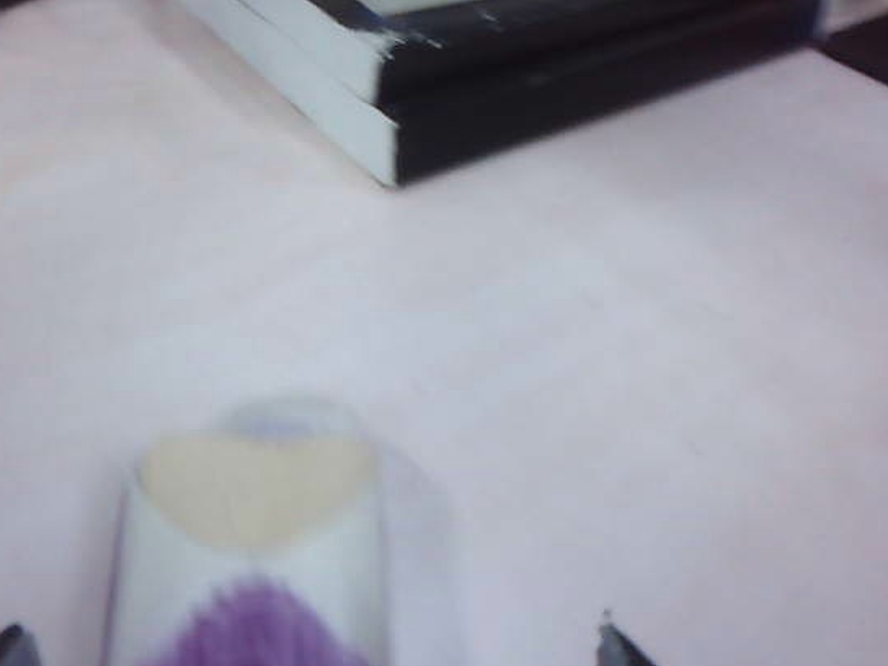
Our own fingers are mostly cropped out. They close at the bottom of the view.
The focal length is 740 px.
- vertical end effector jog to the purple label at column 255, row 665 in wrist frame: down: 2.8 cm
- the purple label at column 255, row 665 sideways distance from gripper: left: 1.2 cm
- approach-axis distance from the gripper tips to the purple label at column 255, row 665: 2.0 cm
